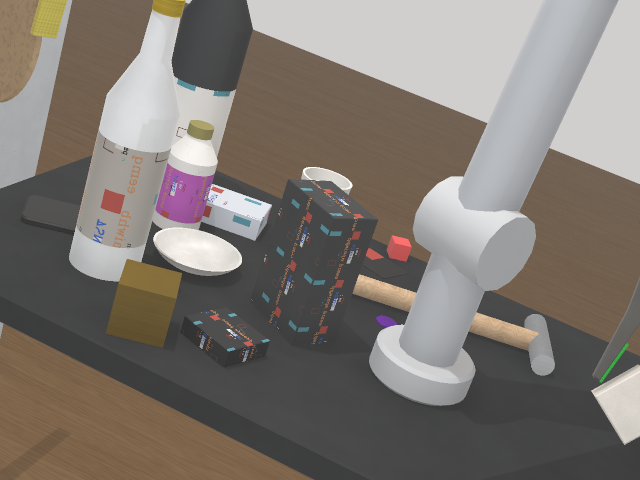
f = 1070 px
depth of the cube at (x=399, y=248)
Give it in m. -> 1.41 meters
What's the distance to the block at (x=144, y=303) from the camera position? Give it in m. -> 1.02 meters
Find the real distance, not the image one, between the box at (x=235, y=212) and the bowl at (x=197, y=251). Give it in m. -> 0.10 meters
does the bowl at (x=197, y=251) sit closer to the lens than the spot at pixel (x=324, y=262) does
Return a boolean. -> false
